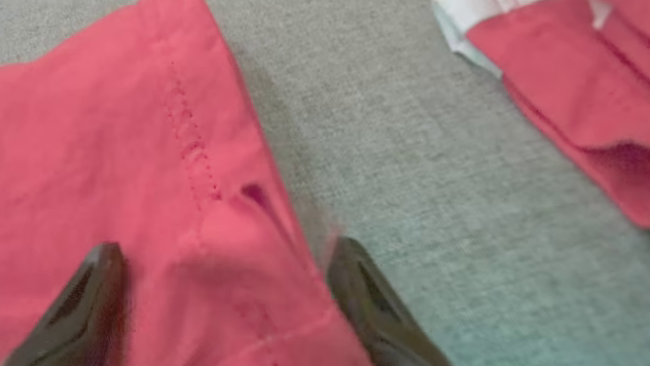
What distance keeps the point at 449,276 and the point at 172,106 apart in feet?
0.216

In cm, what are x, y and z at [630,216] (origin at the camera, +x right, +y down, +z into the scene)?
(5.4, 0.6, 10.3)

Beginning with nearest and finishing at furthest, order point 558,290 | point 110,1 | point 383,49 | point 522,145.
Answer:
1. point 558,290
2. point 522,145
3. point 383,49
4. point 110,1

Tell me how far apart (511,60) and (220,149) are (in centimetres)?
6.9

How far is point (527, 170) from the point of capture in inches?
4.44

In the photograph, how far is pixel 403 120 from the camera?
12.3 centimetres

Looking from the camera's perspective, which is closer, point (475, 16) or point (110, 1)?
point (475, 16)

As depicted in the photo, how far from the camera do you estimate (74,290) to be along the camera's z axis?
3.26 inches

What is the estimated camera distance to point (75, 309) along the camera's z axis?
79 millimetres

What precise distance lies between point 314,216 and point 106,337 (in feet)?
0.157

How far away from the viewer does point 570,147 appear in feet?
0.374

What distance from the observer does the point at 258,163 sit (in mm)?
99

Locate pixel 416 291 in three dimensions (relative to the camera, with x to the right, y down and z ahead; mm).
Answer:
(16, 20, 96)

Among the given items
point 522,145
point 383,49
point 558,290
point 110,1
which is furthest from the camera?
point 110,1

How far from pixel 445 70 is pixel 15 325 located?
11.3 cm

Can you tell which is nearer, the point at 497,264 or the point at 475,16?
the point at 497,264

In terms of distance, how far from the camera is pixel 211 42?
0.381 ft

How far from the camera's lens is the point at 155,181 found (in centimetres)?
10.2

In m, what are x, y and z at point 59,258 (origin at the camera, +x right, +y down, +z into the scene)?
(-0.054, 0.015, 0.095)

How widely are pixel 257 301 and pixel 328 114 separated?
0.059m

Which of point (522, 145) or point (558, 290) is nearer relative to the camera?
point (558, 290)

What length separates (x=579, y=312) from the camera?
9.4cm
